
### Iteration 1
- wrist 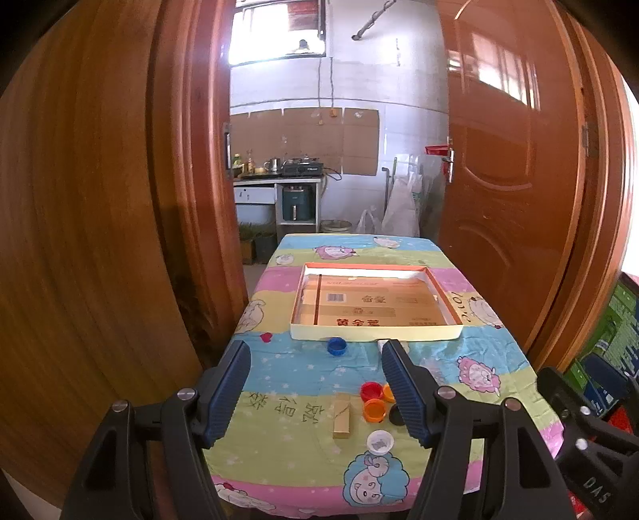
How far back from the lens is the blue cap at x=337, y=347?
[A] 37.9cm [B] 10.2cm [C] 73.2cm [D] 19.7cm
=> A
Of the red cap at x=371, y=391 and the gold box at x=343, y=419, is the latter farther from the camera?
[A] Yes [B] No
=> B
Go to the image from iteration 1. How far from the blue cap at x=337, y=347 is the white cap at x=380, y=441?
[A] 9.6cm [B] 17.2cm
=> B

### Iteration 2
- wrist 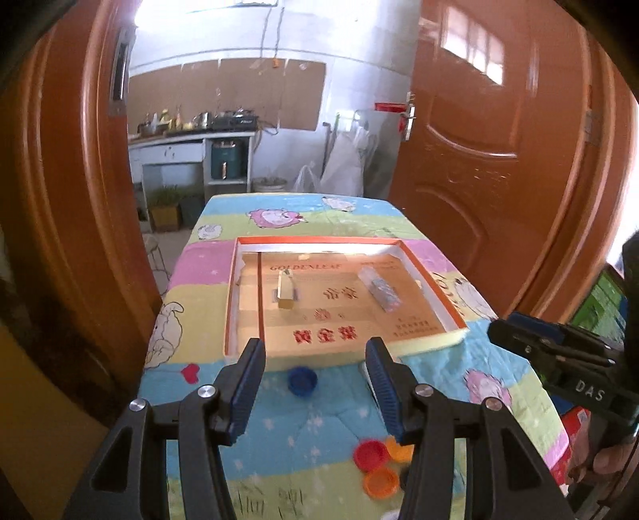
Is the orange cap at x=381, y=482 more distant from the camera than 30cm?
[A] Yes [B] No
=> B

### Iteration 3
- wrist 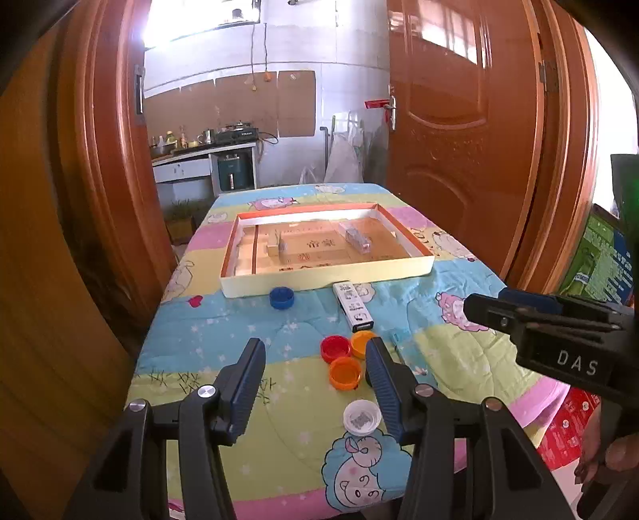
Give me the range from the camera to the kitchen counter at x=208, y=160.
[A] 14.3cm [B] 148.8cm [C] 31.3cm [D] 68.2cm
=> B

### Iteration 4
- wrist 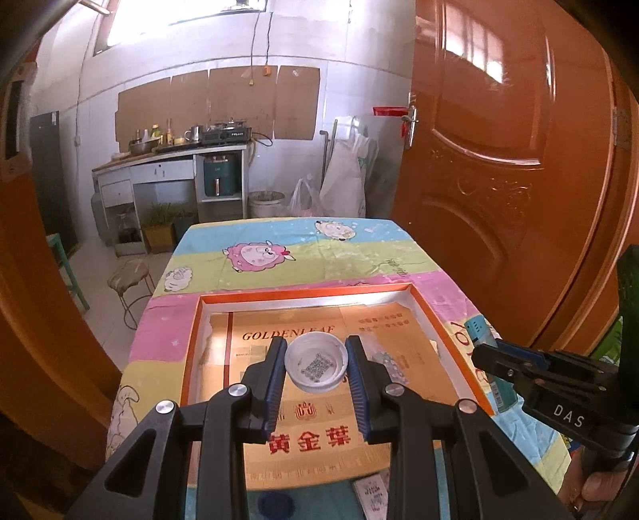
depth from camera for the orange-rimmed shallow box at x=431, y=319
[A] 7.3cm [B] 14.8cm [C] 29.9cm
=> C
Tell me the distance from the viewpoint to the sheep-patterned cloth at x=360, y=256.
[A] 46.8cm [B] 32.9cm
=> A
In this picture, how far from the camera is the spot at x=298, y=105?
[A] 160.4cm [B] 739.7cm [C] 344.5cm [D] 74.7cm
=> A
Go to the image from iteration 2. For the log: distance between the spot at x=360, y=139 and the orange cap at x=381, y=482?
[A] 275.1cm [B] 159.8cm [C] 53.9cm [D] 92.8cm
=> B
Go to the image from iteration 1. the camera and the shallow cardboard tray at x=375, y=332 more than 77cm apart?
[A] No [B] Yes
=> A
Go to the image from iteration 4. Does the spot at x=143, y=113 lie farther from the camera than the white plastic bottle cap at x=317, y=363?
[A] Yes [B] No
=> A
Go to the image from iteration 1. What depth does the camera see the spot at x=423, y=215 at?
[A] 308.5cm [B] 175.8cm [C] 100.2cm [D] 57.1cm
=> B
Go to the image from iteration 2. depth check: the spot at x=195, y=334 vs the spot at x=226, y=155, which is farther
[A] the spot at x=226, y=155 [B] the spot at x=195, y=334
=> A
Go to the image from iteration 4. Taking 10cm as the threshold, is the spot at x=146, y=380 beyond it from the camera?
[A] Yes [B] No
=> A
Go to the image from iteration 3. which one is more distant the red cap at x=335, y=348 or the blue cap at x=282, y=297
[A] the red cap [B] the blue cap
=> B
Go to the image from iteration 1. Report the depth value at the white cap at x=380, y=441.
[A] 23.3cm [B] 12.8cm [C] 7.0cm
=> A
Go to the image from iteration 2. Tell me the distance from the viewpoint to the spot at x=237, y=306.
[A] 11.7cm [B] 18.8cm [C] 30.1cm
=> C
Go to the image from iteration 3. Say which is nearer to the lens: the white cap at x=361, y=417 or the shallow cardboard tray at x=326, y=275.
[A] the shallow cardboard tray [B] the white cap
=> B
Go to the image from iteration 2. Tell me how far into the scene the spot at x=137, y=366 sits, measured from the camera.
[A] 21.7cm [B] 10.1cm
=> A
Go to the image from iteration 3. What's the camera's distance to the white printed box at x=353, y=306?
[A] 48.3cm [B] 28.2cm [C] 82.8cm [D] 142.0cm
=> B
